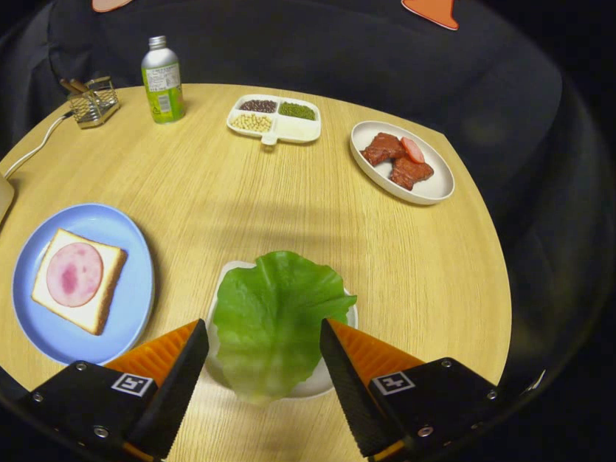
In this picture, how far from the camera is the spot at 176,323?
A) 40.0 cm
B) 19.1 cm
B

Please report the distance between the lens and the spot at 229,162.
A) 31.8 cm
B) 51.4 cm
A

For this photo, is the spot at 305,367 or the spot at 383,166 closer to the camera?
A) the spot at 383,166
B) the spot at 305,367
B

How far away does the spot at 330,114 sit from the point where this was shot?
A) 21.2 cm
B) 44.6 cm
B

